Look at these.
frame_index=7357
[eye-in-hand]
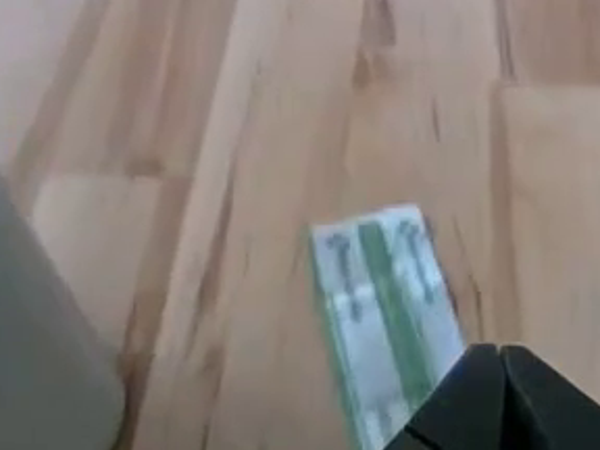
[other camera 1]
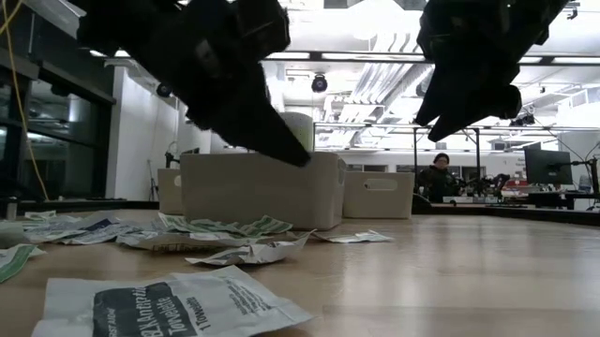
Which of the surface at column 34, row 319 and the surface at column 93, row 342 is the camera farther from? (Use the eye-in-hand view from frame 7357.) Between the surface at column 34, row 319 and the surface at column 93, row 342, the greater distance from the camera belongs to the surface at column 93, row 342.
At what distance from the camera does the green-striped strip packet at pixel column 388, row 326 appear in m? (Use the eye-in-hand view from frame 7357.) The estimated depth of the green-striped strip packet at pixel column 388, row 326 from the camera is 0.173 m.
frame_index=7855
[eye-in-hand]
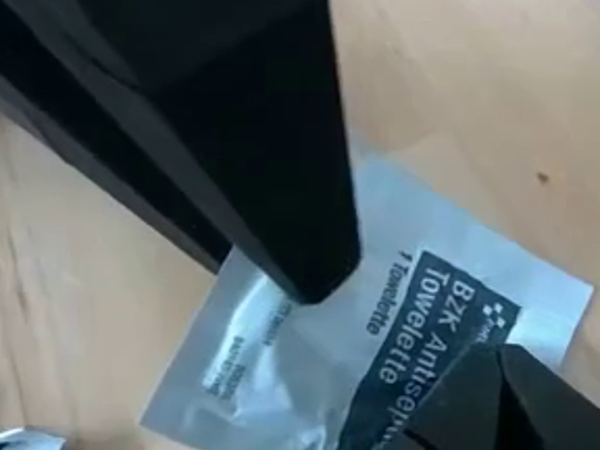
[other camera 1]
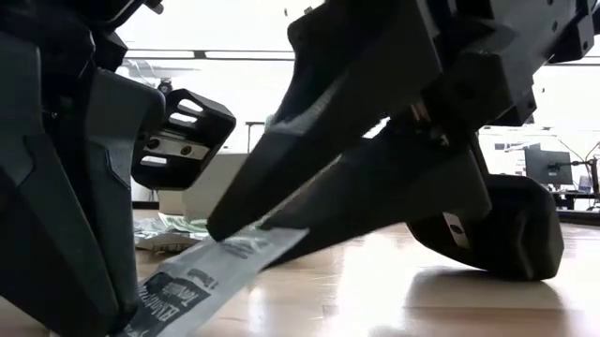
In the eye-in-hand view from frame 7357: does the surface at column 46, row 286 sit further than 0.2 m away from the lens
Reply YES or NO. NO
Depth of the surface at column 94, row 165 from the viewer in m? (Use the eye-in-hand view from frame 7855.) The estimated depth of the surface at column 94, row 165 from the camera is 0.097 m.
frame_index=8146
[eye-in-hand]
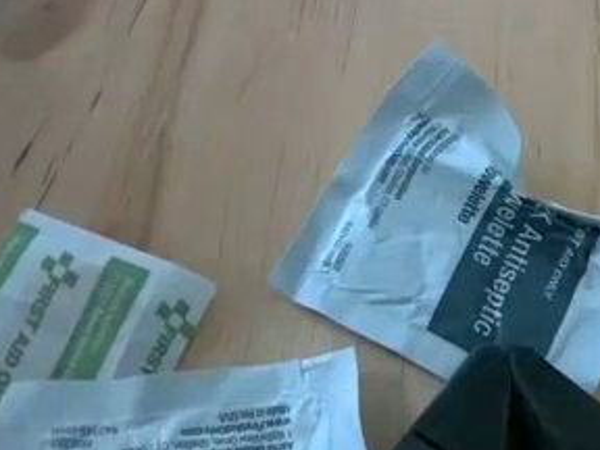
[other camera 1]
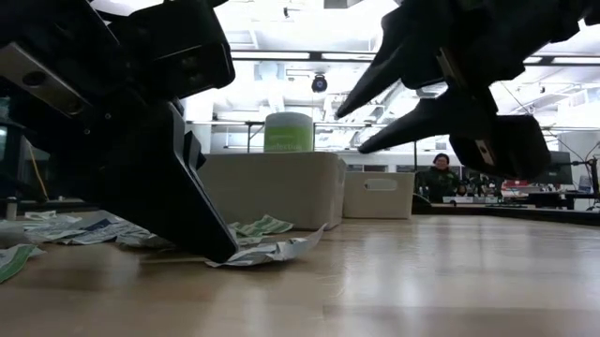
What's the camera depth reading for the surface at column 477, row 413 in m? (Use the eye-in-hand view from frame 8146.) The camera sees the surface at column 477, row 413 at a depth of 0.077 m.
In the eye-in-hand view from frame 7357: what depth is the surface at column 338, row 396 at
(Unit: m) Seen from the camera, the surface at column 338, row 396 lies at a depth of 0.166 m.
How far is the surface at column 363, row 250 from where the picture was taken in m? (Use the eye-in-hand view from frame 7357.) Seen from the camera, the surface at column 363, row 250 lies at a depth of 0.188 m.
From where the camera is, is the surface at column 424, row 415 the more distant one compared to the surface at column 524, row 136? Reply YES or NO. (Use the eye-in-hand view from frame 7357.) NO
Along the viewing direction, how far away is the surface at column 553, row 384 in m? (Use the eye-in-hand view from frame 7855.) Relative to the camera, the surface at column 553, row 384 sits at a depth of 0.084 m.
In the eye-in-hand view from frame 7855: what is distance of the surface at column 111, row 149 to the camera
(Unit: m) Measured from the camera, the surface at column 111, row 149 is 0.094 m away.
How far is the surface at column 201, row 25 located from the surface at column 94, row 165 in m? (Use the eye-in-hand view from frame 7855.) The surface at column 201, row 25 and the surface at column 94, row 165 sit about 0.035 m from each other.
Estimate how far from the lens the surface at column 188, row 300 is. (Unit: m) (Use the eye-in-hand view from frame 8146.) The surface at column 188, row 300 lies at roughly 0.098 m from the camera.
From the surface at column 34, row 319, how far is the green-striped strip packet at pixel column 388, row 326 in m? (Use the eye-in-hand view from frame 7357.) distance from the surface at column 34, row 319 to the green-striped strip packet at pixel column 388, row 326 is roughly 0.083 m
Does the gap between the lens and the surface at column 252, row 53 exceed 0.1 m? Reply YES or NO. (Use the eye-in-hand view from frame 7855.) NO
